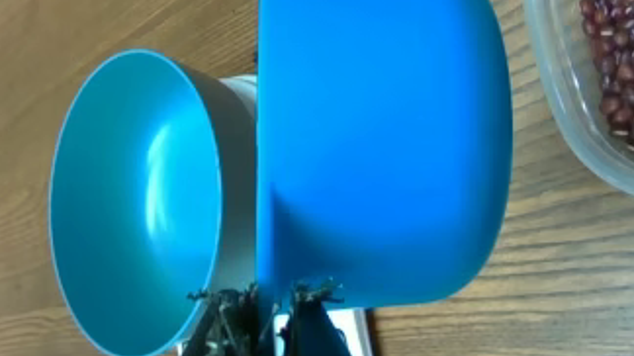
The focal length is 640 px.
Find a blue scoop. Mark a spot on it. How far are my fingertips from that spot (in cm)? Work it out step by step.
Where the fingertips would meet: pixel (282, 326), depth ~ 9.5 cm
Blue scoop: pixel (382, 57), depth ~ 10.0 cm
Forward = object depth - fingertip depth = 10.0 - 9.5 = 0.5 cm
Right of the fingertips ~ 1.6 cm
Down from the fingertips ~ -4.0 cm
Distance = sqrt(forward**2 + right**2 + down**2) = sqrt(0.5**2 + 1.6**2 + (-4.0)**2) = 4.3 cm
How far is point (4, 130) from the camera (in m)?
0.693
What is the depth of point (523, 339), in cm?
29.2
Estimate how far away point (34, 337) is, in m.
0.595
